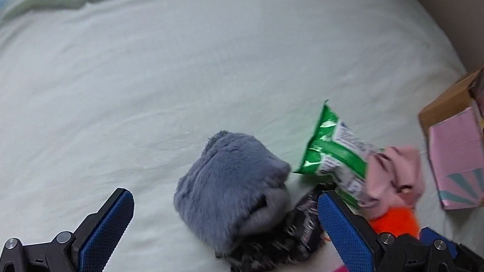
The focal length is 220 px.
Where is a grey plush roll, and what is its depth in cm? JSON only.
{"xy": [233, 193], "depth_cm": 12.3}
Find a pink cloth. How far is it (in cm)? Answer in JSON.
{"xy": [394, 177], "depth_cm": 16.1}
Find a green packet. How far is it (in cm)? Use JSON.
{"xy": [334, 156], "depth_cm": 17.0}
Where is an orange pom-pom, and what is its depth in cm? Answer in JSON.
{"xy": [398, 220], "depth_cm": 14.4}
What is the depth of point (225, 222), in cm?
12.2
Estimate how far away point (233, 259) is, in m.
0.143
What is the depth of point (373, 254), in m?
0.055
